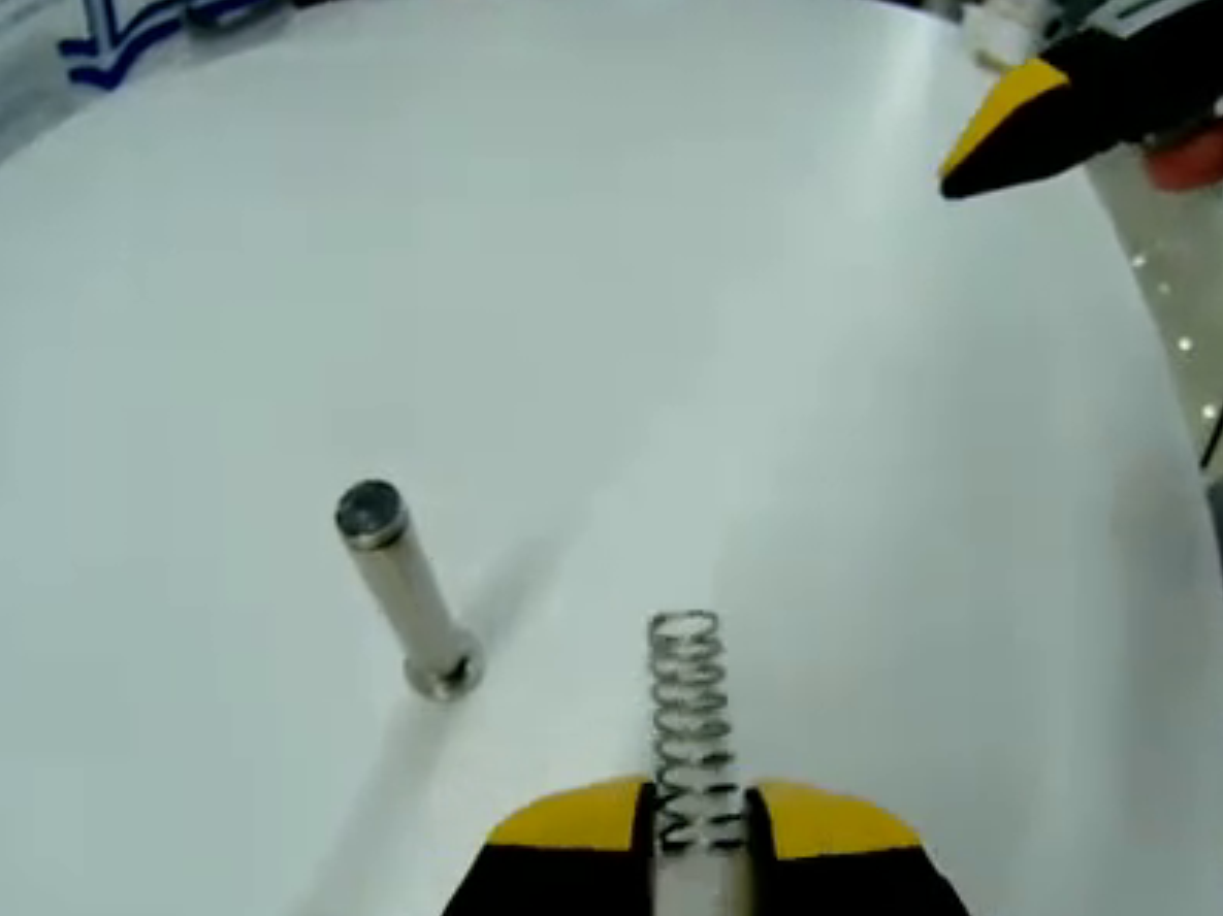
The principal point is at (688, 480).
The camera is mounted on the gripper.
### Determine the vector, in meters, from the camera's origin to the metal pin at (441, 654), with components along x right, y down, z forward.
(-0.050, 0.036, 0.122)

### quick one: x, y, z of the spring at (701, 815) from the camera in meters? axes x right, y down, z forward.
(0.002, 0.067, 0.118)

